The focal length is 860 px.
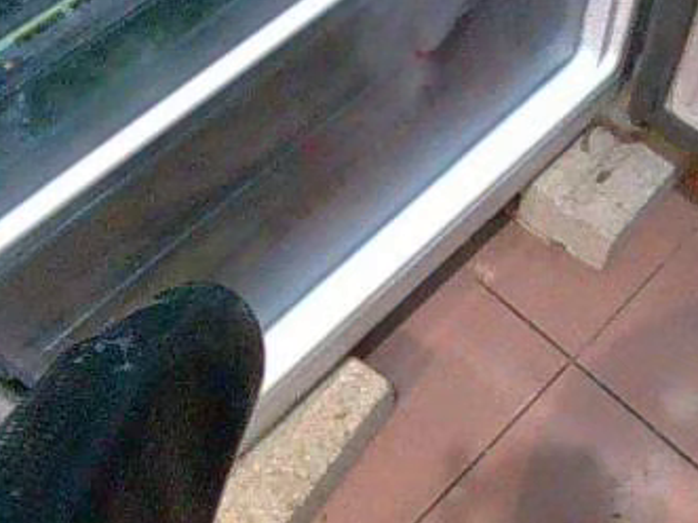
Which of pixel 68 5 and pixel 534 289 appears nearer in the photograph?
pixel 68 5

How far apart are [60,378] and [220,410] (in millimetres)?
21

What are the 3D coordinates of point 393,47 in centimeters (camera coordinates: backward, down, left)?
(-49.4, -12.2, -2.6)

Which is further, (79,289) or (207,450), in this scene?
(79,289)

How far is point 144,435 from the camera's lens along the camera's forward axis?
73 mm

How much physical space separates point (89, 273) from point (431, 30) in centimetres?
24.2

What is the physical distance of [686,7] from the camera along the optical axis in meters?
0.59

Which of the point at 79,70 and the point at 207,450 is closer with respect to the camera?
the point at 207,450

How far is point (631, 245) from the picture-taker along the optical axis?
778 millimetres

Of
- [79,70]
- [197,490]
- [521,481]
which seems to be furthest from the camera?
[521,481]

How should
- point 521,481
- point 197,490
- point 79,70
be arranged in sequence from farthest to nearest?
point 521,481 → point 79,70 → point 197,490

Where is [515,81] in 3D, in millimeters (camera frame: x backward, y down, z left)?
(-663, -141, -131)

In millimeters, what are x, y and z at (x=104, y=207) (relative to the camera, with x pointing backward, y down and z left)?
(-397, -23, 106)

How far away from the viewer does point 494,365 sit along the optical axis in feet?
2.44

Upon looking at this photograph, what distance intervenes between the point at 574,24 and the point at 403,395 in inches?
13.41

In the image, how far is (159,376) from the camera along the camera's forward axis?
0.08 m

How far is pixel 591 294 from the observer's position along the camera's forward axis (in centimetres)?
76.4

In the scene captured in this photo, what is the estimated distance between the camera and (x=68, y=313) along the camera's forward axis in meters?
0.44

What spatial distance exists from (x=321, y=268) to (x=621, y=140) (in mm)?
310

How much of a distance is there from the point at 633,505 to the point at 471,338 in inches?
7.87

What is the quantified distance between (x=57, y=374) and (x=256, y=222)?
1.484ft

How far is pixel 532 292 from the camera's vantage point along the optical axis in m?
0.77

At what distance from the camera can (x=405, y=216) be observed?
2.185 feet
